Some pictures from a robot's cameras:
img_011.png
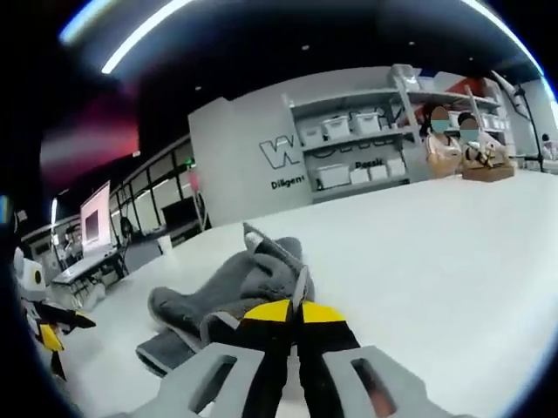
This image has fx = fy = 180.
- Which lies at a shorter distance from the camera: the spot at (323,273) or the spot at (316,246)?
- the spot at (323,273)
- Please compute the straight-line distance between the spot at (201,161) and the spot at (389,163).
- about 2.9 metres
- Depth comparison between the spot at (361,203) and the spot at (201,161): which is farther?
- the spot at (201,161)
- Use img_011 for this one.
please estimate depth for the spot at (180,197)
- about 3.6 metres
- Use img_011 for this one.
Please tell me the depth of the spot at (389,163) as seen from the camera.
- about 2.1 metres
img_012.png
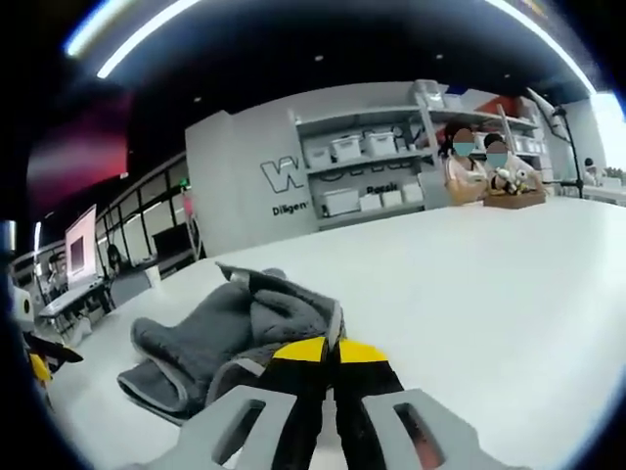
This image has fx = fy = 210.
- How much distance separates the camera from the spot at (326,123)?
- about 2.1 metres
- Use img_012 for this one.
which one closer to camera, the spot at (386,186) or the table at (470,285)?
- the table at (470,285)
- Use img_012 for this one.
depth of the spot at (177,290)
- about 0.6 metres
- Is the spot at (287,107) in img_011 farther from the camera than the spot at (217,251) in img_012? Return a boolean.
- false
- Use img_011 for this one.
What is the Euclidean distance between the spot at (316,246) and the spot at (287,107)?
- about 2.0 metres
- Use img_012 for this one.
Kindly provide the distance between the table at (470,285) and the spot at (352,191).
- about 2.2 metres
